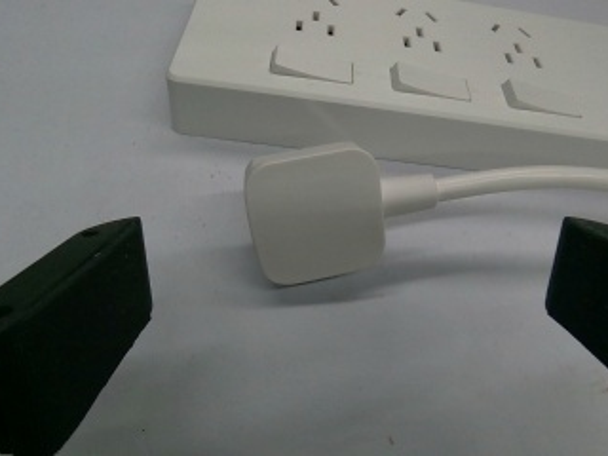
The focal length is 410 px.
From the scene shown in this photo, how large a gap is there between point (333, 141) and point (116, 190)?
0.078 metres

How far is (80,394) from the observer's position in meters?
0.069

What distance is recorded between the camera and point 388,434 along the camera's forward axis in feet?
0.353

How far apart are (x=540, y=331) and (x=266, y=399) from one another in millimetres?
89

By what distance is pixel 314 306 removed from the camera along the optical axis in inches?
4.93

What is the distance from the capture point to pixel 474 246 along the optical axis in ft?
0.474

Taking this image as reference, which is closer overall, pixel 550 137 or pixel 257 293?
pixel 257 293

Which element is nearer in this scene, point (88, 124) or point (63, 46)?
point (88, 124)

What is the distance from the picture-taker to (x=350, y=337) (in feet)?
0.398

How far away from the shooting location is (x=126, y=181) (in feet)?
0.472

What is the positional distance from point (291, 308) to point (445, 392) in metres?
0.050

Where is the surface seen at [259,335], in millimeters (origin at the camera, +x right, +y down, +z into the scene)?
(-13, 31, 119)

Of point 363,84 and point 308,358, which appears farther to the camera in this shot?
point 363,84

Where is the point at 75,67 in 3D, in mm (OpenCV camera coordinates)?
(-95, -67, 175)

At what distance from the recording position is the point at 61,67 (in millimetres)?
173

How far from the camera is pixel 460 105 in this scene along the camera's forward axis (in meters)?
0.147

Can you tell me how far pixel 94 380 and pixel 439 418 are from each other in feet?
0.285
